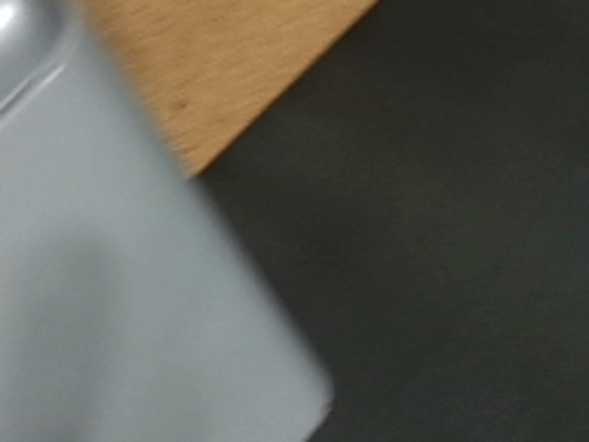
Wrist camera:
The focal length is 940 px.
Relative to the camera, the spot at (108,173) sits at a depth of 19 centimeters.
Seen from the camera, the spot at (87,388) lies at a depth of 22 centimeters.
Straight-line distance, the spot at (335,38) to the spot at (108,173): 43 centimeters.
The camera is separated from the spot at (151,127) by 20 centimeters.
The depth of the spot at (335,38) is 60 centimeters.
Looking through the camera, the spot at (354,326) is about 50 centimeters away.
